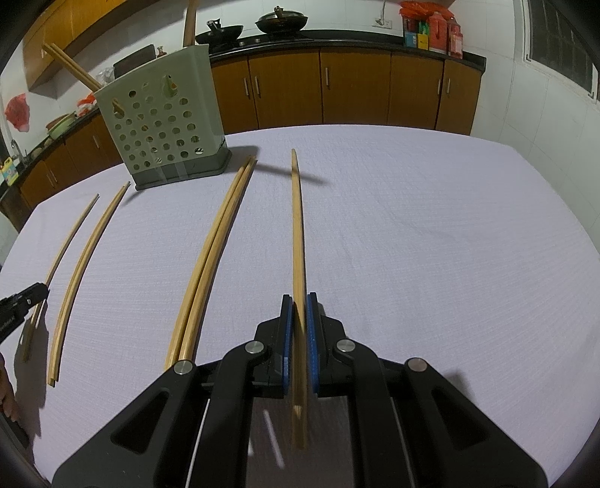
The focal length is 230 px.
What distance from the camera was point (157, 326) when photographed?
129 mm

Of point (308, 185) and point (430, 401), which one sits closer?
point (430, 401)

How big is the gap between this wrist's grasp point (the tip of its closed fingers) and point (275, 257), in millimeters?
45

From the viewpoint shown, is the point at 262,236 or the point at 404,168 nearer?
the point at 262,236

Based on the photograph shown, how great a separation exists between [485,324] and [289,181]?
0.207m

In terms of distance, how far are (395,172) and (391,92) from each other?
4.292 ft

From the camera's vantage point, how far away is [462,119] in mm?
1203

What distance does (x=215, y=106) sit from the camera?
0.209 metres

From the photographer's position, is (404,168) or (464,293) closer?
(464,293)

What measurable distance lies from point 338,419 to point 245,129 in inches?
56.56

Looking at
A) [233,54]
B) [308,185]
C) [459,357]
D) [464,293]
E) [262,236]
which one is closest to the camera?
[459,357]

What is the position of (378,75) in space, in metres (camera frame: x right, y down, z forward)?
(0.455, -0.982, 1.027)

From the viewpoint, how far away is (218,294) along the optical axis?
14.4cm

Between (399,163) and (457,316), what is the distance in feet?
0.595

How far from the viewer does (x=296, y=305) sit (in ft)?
0.435

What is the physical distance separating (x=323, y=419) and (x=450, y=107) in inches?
70.82

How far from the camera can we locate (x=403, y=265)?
0.488ft

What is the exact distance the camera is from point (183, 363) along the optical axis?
0.215 feet

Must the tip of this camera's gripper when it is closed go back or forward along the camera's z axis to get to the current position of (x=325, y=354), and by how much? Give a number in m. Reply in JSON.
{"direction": "back", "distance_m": 0.053}

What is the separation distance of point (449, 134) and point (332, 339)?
1.290ft

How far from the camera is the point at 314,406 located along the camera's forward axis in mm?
97

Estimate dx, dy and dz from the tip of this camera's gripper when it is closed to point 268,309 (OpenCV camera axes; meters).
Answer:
(-0.020, 0.003, 0.006)

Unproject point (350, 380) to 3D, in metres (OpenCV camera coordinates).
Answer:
(0.016, 0.045, 0.065)

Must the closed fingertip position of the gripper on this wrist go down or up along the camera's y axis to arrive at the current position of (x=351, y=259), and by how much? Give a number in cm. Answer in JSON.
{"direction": "up", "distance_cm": 2.6}

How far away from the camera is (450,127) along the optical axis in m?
1.264

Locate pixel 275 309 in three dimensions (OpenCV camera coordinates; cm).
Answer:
(-1.5, 3.9, 13.5)

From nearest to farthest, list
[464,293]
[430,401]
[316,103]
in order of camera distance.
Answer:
[430,401] < [464,293] < [316,103]
